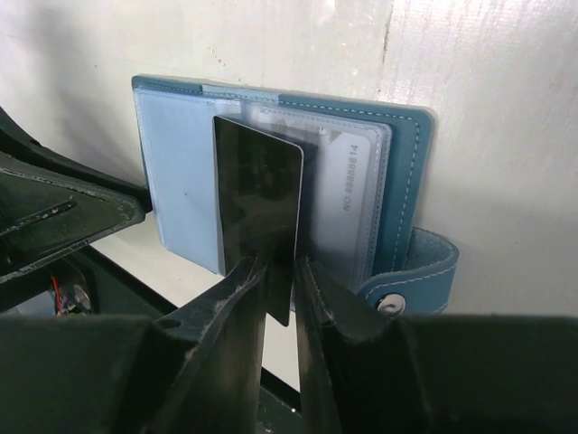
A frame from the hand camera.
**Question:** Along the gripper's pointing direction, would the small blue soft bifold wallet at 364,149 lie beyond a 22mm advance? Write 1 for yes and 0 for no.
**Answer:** 0

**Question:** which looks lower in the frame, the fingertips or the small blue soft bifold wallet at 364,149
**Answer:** the fingertips

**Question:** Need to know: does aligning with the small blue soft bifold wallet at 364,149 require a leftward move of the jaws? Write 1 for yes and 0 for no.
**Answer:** 0

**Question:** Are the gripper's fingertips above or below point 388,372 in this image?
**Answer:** above

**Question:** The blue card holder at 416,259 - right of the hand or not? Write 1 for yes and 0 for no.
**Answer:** 1

